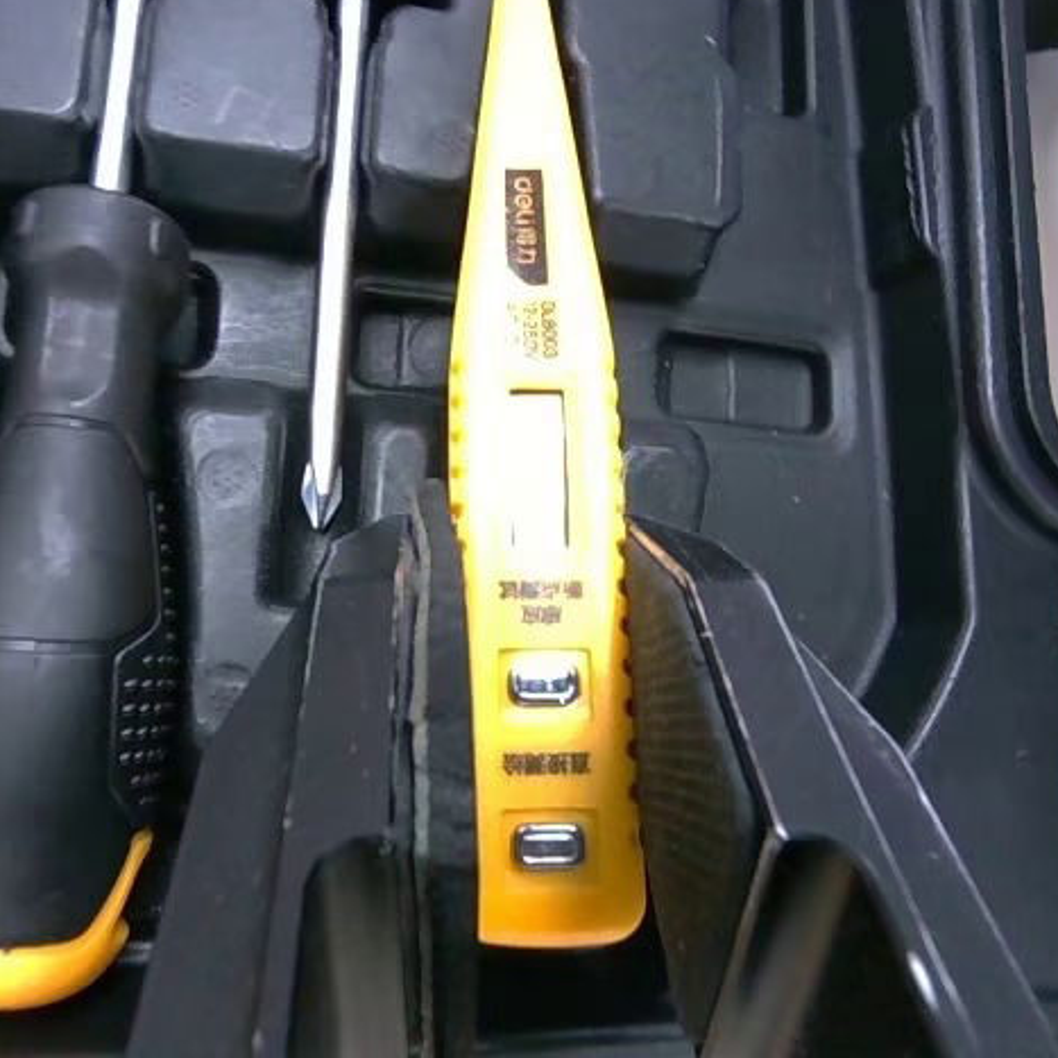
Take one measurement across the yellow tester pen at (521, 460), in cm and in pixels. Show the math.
Actual size ≈ 1.8 cm
Opposite edges: (449, 465), (621, 455)
Size in pixels = sqrt((621 - 449)^2 + (465 - 455)^2) = 172 px
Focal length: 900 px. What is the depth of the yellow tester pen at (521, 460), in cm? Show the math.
Distance = focal length * actual size / size in pixels = 900 * 1.8 / 172 = 9.4 cm
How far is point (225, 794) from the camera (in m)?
0.06
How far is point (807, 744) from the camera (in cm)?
6.2
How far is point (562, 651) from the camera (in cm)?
8.9
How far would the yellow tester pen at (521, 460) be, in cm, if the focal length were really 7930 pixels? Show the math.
Distance = focal length * actual size / size in pixels = 7930 * 1.8 / 172 = 83.0 cm
